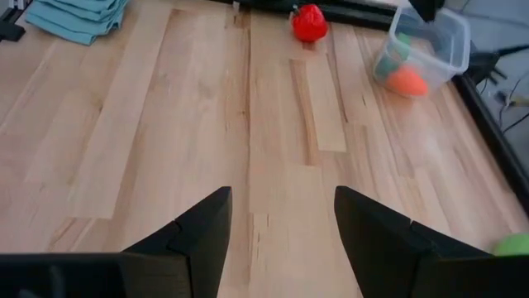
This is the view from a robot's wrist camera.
To fix the centring error on the light green ball at x=513, y=247, should the camera be rotated right or left?
Right.
Were the orange ball at x=405, y=81 and the light green ball at x=513, y=247 swapped, would the camera then see the light green ball at x=513, y=247 to the right or left of the orange ball at x=405, y=81?
Left.
